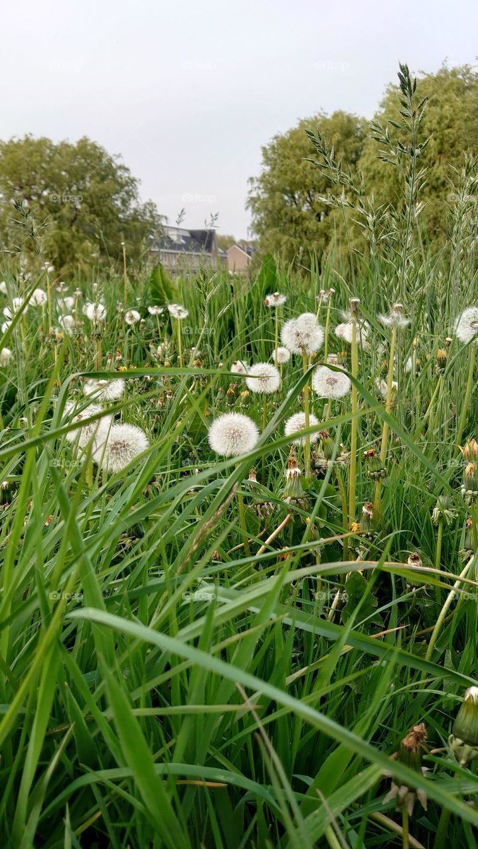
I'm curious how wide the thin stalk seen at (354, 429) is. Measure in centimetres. I'd estimate 0.4 centimetres.
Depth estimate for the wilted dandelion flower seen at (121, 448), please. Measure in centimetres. About 67.2 centimetres from the camera.
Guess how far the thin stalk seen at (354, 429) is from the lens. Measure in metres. Around 0.693 metres.
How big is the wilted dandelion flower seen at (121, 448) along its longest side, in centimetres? I'd guess 4.8 centimetres.
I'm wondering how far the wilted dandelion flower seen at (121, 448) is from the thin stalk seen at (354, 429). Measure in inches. Just about 8.0 inches.
